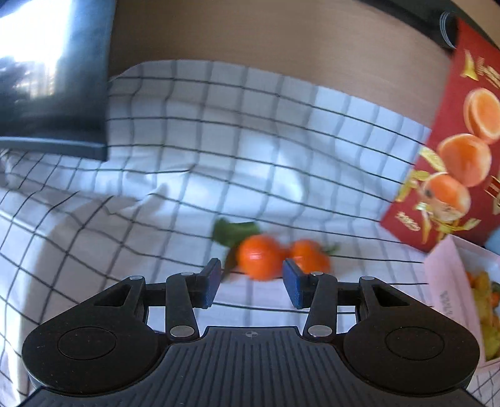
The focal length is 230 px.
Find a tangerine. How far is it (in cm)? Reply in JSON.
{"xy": [259, 256], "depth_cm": 20.9}
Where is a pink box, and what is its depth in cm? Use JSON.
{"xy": [445, 266], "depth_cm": 22.7}
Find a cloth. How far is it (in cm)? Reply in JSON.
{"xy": [207, 141], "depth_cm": 27.3}
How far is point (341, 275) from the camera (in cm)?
25.0
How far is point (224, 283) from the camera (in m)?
0.22
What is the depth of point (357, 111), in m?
0.28
